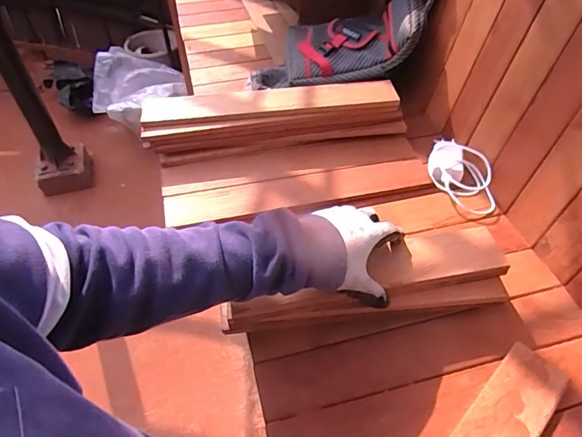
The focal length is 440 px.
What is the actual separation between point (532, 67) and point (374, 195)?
274 mm

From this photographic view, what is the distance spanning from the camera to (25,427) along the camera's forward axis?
8.10 inches

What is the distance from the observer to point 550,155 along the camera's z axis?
58.7 centimetres

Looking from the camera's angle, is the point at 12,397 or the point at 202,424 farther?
the point at 202,424

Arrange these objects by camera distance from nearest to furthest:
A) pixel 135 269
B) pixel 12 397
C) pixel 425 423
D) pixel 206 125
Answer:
pixel 12 397 < pixel 135 269 < pixel 425 423 < pixel 206 125

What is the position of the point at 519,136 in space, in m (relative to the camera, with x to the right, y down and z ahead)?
(0.329, -0.118, 0.633)

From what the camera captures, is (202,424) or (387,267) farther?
(202,424)

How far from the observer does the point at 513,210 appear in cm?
65.5

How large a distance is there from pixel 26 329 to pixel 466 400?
440mm

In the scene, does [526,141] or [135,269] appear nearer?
[135,269]

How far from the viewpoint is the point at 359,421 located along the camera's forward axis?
0.48m

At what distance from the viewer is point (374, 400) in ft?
1.62

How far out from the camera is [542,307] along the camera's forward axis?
57.0 cm

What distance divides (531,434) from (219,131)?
22.64 inches

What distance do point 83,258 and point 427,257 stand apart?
374mm

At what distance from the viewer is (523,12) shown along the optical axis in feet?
1.94

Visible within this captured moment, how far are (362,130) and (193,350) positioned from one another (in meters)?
0.97

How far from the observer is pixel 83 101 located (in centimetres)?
221.1

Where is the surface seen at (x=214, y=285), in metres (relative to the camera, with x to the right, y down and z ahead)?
(-0.070, 0.061, 0.408)

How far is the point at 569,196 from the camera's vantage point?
0.57 metres

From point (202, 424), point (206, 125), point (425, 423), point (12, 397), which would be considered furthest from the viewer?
point (202, 424)

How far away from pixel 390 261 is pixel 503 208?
258 mm

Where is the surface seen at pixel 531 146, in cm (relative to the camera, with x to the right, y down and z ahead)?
(33.7, -10.2, 61.7)
